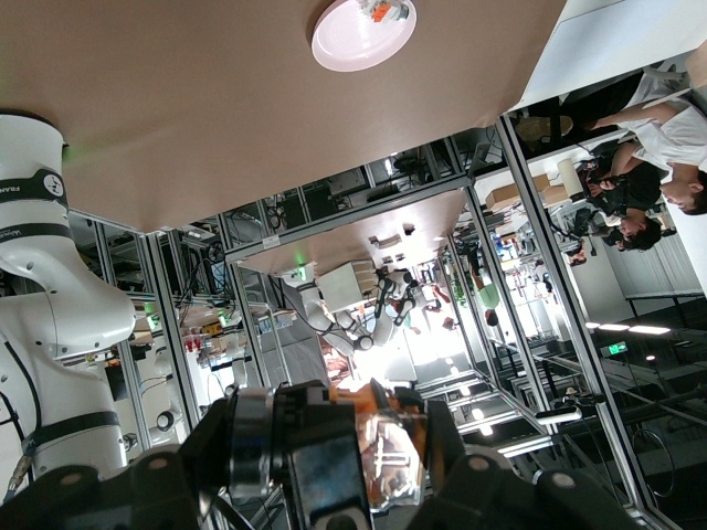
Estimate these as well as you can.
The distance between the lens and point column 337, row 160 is 1.241 m.
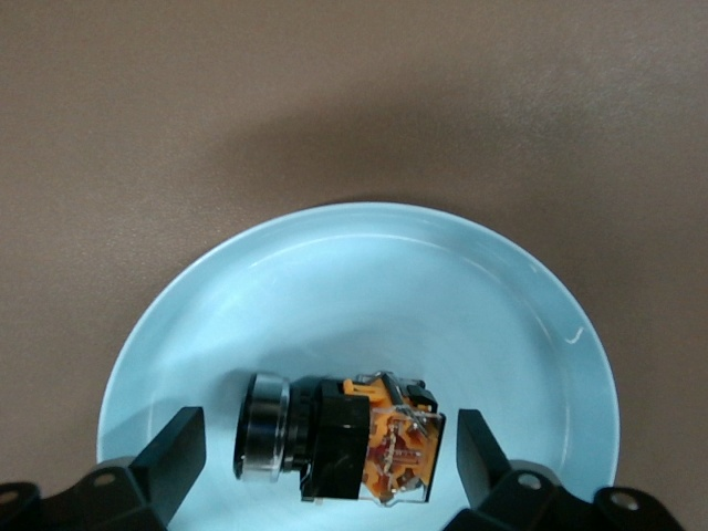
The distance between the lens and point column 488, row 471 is 0.116 m.
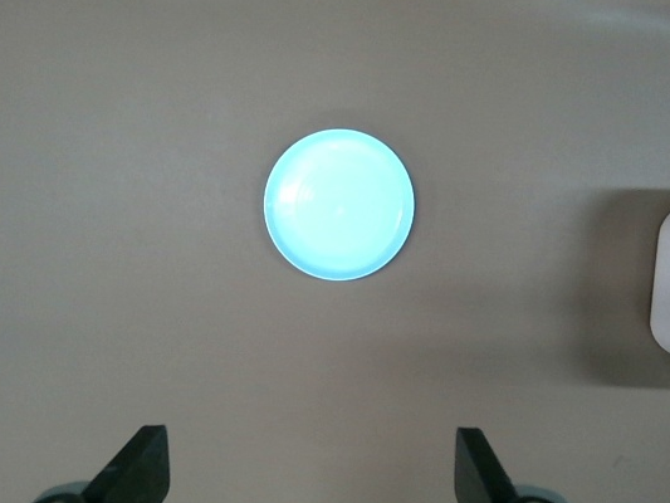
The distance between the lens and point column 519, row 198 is 0.619 m.
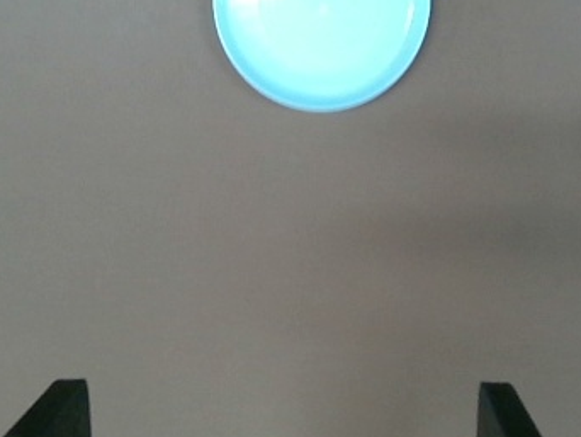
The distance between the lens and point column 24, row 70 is 0.601 m.
